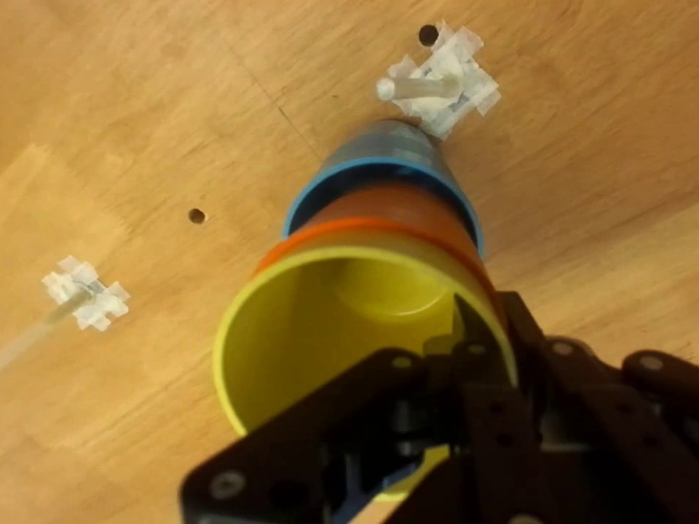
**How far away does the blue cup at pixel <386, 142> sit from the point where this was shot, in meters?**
0.213 meters

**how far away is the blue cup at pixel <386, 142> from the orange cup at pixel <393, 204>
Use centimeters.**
5.4 centimeters

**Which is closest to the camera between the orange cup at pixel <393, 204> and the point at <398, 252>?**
the point at <398, 252>

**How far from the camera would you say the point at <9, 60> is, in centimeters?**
28.8 centimeters

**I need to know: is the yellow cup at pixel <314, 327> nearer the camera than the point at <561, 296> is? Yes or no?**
yes

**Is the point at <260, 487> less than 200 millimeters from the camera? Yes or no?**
yes

